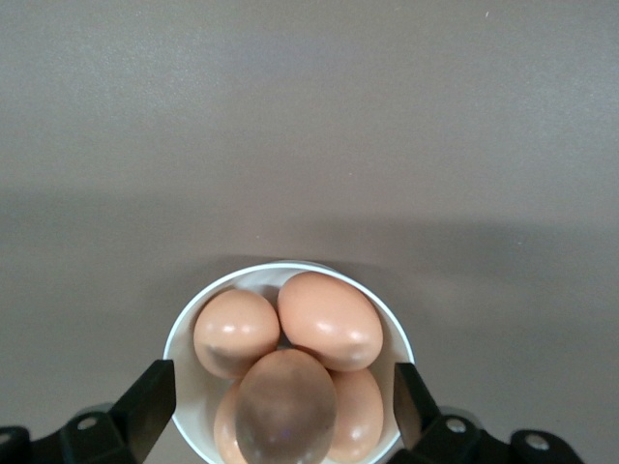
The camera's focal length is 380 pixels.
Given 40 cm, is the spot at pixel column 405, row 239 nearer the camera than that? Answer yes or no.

Yes.

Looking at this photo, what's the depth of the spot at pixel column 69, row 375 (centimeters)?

The spot at pixel column 69, row 375 sits about 22.8 cm away.

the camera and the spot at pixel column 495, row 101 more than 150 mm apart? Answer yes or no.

Yes.

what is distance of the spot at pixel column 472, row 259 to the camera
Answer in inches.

The spot at pixel column 472, row 259 sits about 8.2 in away.

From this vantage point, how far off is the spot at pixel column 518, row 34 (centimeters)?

Estimated at 18.6 cm.

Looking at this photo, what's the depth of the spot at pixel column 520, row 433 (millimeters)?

Around 100 mm.

